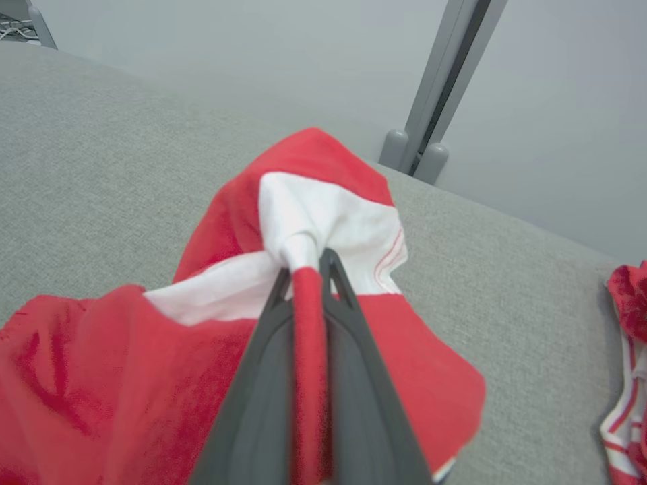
I want to know how far pixel (600, 183) is from the camera.
About 48.2 cm

Does the gap between the lens and pixel (36, 261) exceed 9 cm? (Y/N)
Y

From the camera's point of view, which is nearer: pixel (530, 400) or pixel (493, 253)?
Pixel (530, 400)

Is pixel (69, 176) at less than 40 cm from the camera? (Y/N)
Y

Let me know the depth of pixel (493, 130).
About 50.2 cm

Distance, pixel (591, 210) to pixel (493, 253)?
About 38.2 cm

